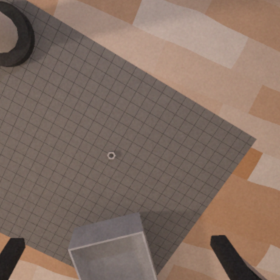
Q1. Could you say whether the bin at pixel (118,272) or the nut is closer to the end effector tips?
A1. nut

